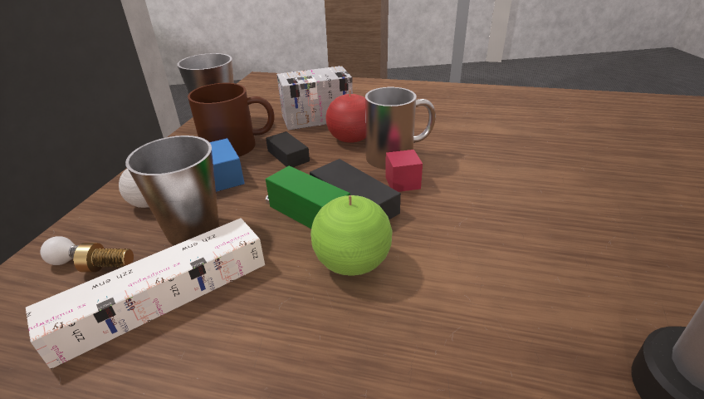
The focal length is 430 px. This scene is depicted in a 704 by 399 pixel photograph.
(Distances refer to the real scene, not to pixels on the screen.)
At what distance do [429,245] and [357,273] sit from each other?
0.340 ft

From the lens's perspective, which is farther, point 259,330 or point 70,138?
point 70,138

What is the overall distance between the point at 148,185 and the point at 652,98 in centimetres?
86.5

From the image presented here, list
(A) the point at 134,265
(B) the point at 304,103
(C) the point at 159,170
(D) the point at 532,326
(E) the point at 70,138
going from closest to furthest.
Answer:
(D) the point at 532,326
(A) the point at 134,265
(C) the point at 159,170
(B) the point at 304,103
(E) the point at 70,138

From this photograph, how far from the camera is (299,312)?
1.334 ft

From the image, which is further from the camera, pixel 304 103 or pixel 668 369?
pixel 304 103

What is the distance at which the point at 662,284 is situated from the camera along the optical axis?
42.1 cm

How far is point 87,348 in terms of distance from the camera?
37.6 centimetres

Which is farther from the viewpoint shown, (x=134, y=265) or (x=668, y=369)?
(x=134, y=265)

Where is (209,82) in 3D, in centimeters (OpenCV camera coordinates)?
(-22.5, -18.4, 67.6)

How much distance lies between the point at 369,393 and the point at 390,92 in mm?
418

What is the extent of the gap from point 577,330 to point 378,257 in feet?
0.614

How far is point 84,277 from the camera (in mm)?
454

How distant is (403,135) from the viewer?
1.931 ft

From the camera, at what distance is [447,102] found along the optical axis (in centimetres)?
80.9

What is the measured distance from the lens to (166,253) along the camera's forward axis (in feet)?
1.387

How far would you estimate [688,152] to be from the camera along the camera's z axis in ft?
2.067

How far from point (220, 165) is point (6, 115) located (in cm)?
49.6

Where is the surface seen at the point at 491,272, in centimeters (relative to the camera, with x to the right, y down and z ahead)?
(14.4, 7.5, 44.2)

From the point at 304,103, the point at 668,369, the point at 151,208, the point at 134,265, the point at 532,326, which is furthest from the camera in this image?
the point at 304,103

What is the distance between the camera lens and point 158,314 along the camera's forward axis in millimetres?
405

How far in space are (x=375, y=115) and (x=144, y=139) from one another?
30.86 inches

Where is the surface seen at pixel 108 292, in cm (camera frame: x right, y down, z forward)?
(-21.8, 8.3, 38.3)
